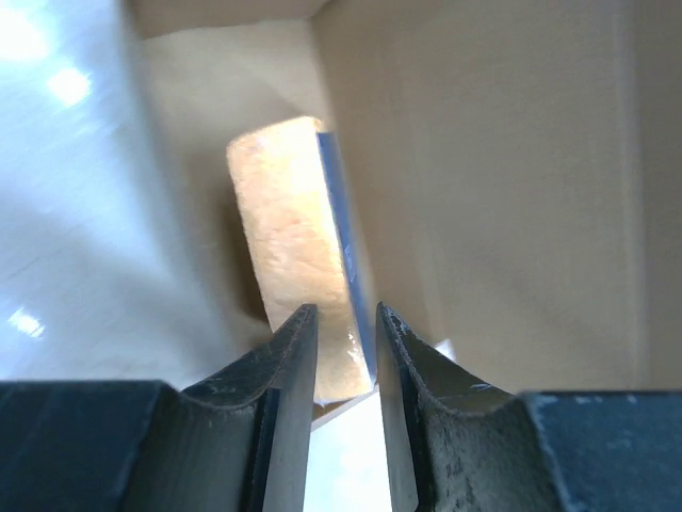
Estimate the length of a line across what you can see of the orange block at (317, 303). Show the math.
Actual size ≈ 10.4 cm
Opposite edges: (274, 124), (341, 400)
Size in the image = √((341 - 274)² + (400 - 124)²) = 284 px
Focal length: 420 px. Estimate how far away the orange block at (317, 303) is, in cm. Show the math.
Distance from the camera = focal length × actual size / size in the image = 420 × 10.4 / 284 = 15.4 cm
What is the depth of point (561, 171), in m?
0.140
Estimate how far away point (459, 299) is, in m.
0.199
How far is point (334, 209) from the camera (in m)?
0.148
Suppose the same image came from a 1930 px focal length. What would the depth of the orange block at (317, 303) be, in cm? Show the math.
Distance from the camera = focal length × actual size / size in the image = 1930 × 10.4 / 284 = 70.7 cm
